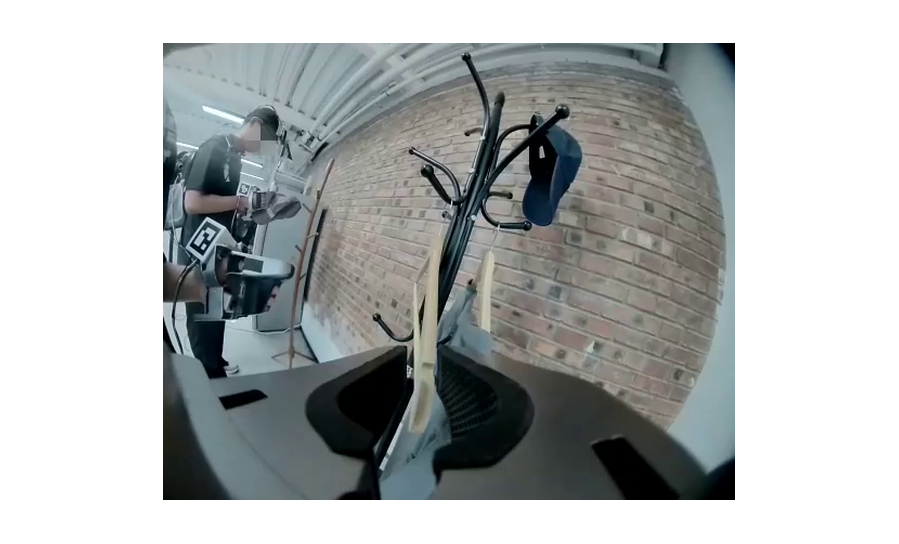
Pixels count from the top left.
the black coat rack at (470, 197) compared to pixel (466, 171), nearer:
the black coat rack at (470, 197)
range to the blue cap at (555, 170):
28.5 centimetres
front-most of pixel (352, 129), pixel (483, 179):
pixel (483, 179)
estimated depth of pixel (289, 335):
121.2 centimetres
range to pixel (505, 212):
57.9 centimetres
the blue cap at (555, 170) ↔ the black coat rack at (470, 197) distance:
19.5 centimetres
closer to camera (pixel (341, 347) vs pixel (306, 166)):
pixel (341, 347)
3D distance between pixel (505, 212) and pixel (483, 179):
29.5 centimetres
